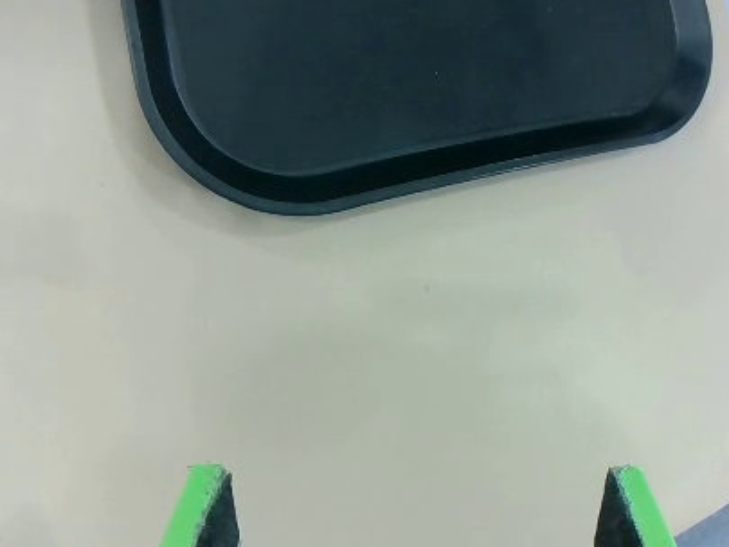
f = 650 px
Q1. Answer this for the image: the surface at x=20, y=249 closer to the camera than the surface at x=258, y=400? Reply YES or NO.
A1. YES

Q2. the depth at the surface at x=98, y=128? Measure in m.
A2. 0.217

Q3. Is the surface at x=454, y=303 nearer to the point the photo was taken from than the surface at x=256, y=117? Reply YES or NO.
A3. NO

Q4. Give the depth of the surface at x=521, y=123 relative to the camera. Measure in m.
A4. 0.265

Q5. what is distance of the surface at x=578, y=56 to the camera
Measure in m.
A5. 0.271

